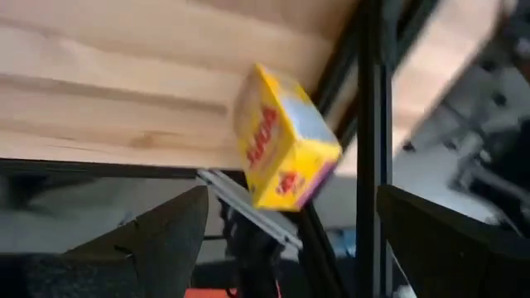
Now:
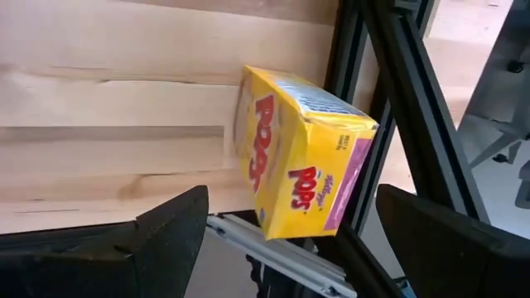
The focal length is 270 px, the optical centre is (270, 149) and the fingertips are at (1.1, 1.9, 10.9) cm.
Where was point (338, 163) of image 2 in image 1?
[310, 173]
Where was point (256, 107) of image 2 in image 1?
[260, 108]
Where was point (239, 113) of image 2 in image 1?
[243, 104]
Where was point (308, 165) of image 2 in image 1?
[292, 171]
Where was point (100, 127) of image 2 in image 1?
[126, 91]
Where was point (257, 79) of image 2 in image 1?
[265, 86]
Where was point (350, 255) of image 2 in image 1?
[305, 221]
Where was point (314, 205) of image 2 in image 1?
[289, 193]
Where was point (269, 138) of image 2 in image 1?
[268, 138]
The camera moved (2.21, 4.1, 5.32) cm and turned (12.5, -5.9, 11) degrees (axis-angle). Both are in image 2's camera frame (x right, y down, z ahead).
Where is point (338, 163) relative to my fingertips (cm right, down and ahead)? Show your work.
Same point in image 1: (310, 173)
Lens distortion: small
Without the rotation = (310, 173) rotated by (-12.5, 5.9, -11) degrees = (351, 224)
Parallax in y = 224 - 163 = 61 px
Pixels from centre = 224 - 149 = 75 px
Depth = (focal length · move down - pixels from centre · move ahead) / parallax = (270 · 4.1 - 75 · 5.32) / 61 = (1107 - 399) / 61 = 708 / 61 = 11.6 cm
Right of the camera = (x - centre x) · depth / focal length = (338 - 270) · 11.6 / 270 = 2.9 cm
Down from the camera = (y - centre y) · depth / focal length = (163 - 149) · 11.6 / 270 = 0.6 cm
From the fingertips = (right, down, depth) - fingertips = (2.9, 0.6, 11.6) - (1.1, 1.9, 10.9) = (1.8, -1.3, 0.7) cm
Between the fingers? maybe
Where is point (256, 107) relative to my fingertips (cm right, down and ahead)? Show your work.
Same point in image 1: (260, 108)
Lens distortion: small
Without the rotation = (260, 108) rotated by (-12.5, 5.9, -11) degrees = (286, 167)
Parallax in y = 167 - 107 = 60 px
Pixels from centre = 167 - 149 = 18 px
Depth = (focal length · move down - pixels from centre · move ahead) / parallax = (270 · 4.1 - 18 · 5.32) / 60 = (1107 - 95.76) / 60 = 1011.24 / 60 = 16.9 cm
Right of the camera = (x - centre x) · depth / focal length = (256 - 270) · 16.9 / 270 = -0.9 cm
Down from the camera = (y - centre y) · depth / focal length = (107 - 149) · 16.9 / 270 = -2.6 cm
From the fingertips = (right, down, depth) - fingertips = (-0.9, -2.6, 16.9) - (1.1, 1.9, 10.9) = (-2.0, -4.5, 6.0) cm
Between the fingers? no
